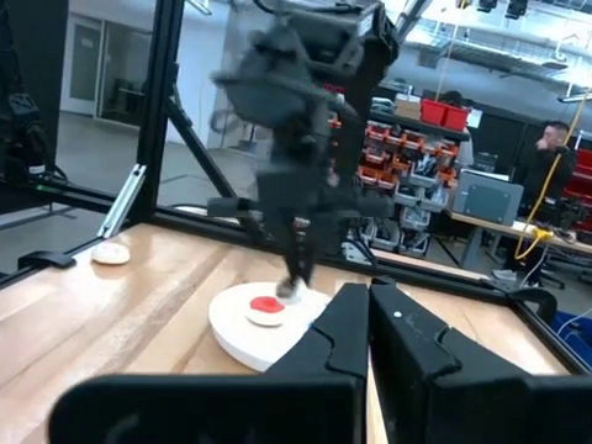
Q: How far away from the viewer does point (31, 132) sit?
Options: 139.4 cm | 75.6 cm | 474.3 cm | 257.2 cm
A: 75.6 cm
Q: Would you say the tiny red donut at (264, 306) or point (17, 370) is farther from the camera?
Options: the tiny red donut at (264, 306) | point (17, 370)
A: the tiny red donut at (264, 306)
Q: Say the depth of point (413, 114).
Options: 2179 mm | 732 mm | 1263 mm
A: 2179 mm
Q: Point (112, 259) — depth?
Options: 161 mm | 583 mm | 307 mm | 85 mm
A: 583 mm
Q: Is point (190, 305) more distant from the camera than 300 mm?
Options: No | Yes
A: Yes
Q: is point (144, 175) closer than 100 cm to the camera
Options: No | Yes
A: Yes
